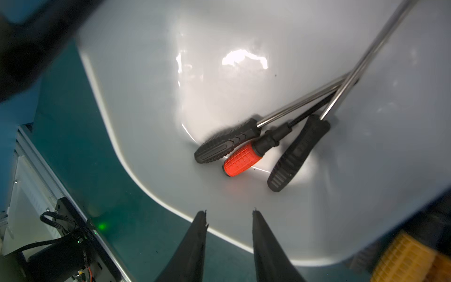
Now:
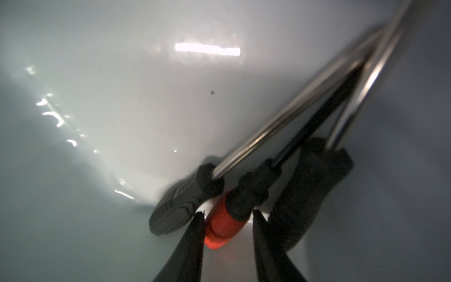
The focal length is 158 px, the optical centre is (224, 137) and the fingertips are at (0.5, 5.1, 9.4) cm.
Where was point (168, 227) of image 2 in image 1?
[212, 155]
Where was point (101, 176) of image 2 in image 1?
[179, 110]
